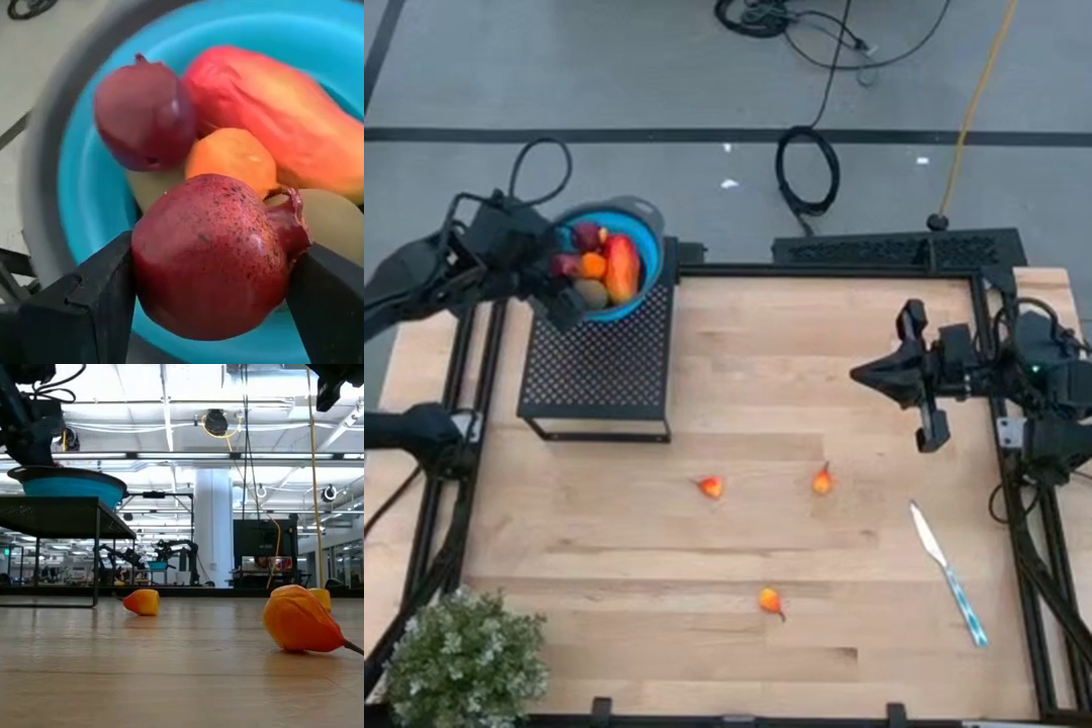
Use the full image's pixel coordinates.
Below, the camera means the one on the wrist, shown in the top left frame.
Looking down the gripper's axis, the fingertips are behind the plain dark red ball at (145, 114) by 0.036 meters.
Your fingertips get to the red-orange oblong fruit at (288, 115) if you move the hand 0.040 meters to the right, 0.034 meters up and 0.055 meters forward.
In the wrist camera image, pointing straight at the plain dark red ball at (145, 114) requires the gripper to move up.
The dark red speckled ball-shaped fruit at (213, 257) lies roughly 0.028 meters from the fingertips.
To line the gripper up with the plain dark red ball at (145, 114), it needs to move 0.024 meters to the left.
